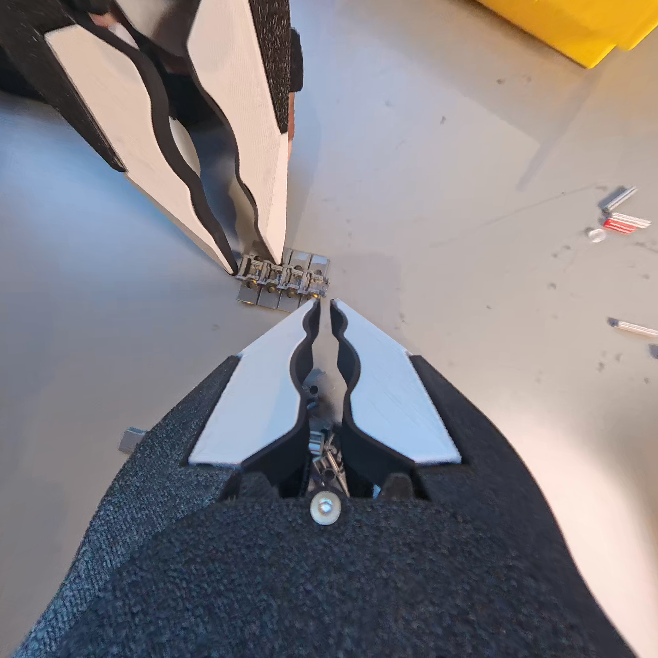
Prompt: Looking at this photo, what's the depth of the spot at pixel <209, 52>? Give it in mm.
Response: 97 millimetres

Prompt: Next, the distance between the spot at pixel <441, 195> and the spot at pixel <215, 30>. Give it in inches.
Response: 5.5 inches

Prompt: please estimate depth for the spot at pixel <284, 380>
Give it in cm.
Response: 8.5 centimetres

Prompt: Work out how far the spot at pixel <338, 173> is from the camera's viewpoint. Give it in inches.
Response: 7.0 inches

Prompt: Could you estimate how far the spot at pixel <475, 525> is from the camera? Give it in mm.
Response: 49 millimetres

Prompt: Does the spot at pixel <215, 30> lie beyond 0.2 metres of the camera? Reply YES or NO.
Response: NO

